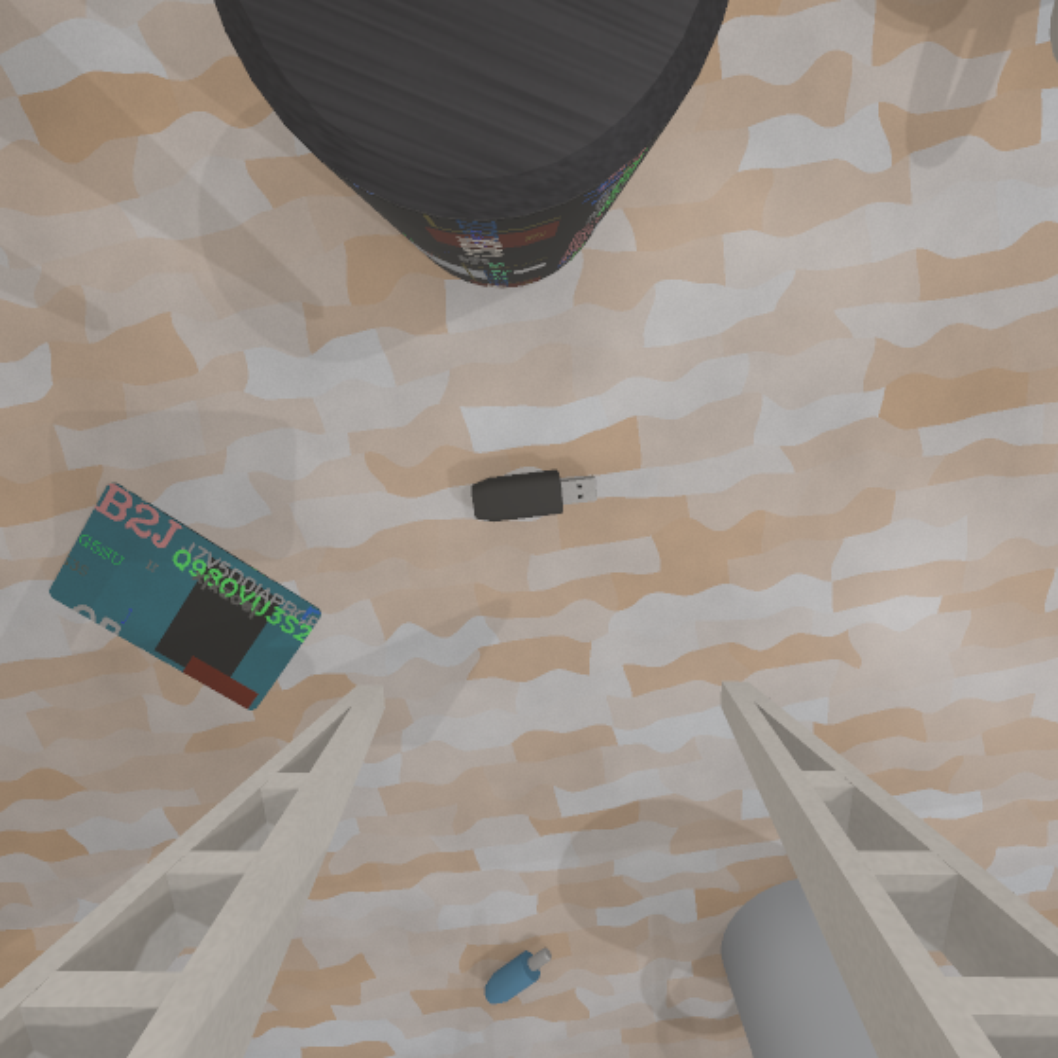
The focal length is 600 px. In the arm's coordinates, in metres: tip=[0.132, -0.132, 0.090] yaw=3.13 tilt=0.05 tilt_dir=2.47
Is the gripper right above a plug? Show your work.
Plug: at (529, 495)
Spot straight below the gripper: (535, 520)
Offset right in the picture: about -0.002 m
Offset up in the picture: about 0.012 m
Picture right, in the arm's axes = (cos(yaw), sin(yaw)) = (cos(3.13), sin(3.13)) = (-1.000, 0.012)
Picture up, in the arm's axes = (-sin(yaw), cos(yaw)) = (-0.012, -1.000)
Move = offset right * picture right + offset up * picture up = -0.002 * (-1.000, 0.012) + 0.012 * (-0.012, -1.000) = (0.002, -0.012) m
New position = tip + move = (0.132, -0.132) + (0.002, -0.012) = (0.134, -0.144) m
Length of the move = sqrt(0.002^2 + (-0.012)^2) = 0.012 m
Lined up (within 0.02 m)? 0.012 < 0.02, so yes
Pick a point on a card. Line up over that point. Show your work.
Card: at (182, 597)
Spot straight below the gripper: (535, 520)
Offset right in the picture: about -0.132 m
Offset up in the picture: about -0.026 m
Picture right, in the arm's axes = (cos(yaw), sin(yaw)) = (cos(3.13), sin(3.13)) = (-1.000, 0.012)
Picture up, in the arm's axes = (-sin(yaw), cos(yaw)) = (-0.012, -1.000)
Move = offset right * picture right + offset up * picture up = -0.132 * (-1.000, 0.012) + (-0.026) * (-0.012, -1.000) = (0.132, 0.024) m
New position = tip + move = (0.132, -0.132) + (0.132, 0.024) = (0.264, -0.108) m
Length of the move = sqrt(0.132^2 + 0.024^2) = 0.134 m
Lined up already (within 0.02 m)? 0.134 >= 0.02, so no
